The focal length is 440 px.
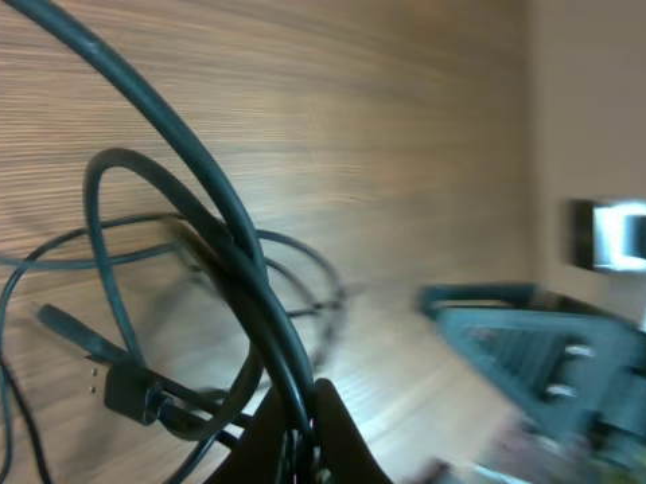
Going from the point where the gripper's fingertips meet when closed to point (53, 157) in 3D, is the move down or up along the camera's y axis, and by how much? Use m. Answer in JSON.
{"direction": "up", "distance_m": 0.080}

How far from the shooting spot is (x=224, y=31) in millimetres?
307

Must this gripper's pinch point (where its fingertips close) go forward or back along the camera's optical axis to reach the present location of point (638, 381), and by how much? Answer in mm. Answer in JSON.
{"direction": "forward", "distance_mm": 98}

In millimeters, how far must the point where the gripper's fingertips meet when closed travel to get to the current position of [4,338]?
201

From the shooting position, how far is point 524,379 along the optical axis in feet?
0.66

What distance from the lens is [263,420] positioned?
2.77 inches

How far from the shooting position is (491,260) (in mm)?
643

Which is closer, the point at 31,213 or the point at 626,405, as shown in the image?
the point at 626,405

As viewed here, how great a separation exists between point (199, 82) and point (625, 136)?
2.187 feet

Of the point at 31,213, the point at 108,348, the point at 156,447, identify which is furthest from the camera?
the point at 156,447

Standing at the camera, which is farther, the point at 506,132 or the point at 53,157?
the point at 506,132

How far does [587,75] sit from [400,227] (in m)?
0.47

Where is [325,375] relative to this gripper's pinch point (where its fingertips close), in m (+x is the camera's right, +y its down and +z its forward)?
(0.006, 0.086, 0.298)

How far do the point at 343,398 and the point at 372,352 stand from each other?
0.182ft

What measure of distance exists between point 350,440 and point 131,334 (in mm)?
231

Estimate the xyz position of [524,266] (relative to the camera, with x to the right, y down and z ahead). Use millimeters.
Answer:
(335, 42, 738)

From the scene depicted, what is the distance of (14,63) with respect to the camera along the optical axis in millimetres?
217

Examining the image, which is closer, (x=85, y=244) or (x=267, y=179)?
(x=85, y=244)

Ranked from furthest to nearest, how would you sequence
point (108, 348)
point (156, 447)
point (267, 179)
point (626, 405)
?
point (267, 179)
point (156, 447)
point (108, 348)
point (626, 405)

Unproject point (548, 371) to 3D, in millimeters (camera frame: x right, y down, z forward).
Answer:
(101, 58, 198)

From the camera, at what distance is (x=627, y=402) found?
0.19m

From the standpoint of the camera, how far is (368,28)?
42.3 centimetres

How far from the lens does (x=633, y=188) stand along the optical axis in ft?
2.24

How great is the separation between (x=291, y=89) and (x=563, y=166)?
0.58 metres

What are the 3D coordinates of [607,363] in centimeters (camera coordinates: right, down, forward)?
(12.4, 5.3, 19.3)

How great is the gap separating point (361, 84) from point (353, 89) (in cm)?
1.4

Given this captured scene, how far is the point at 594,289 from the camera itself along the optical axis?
75.1cm
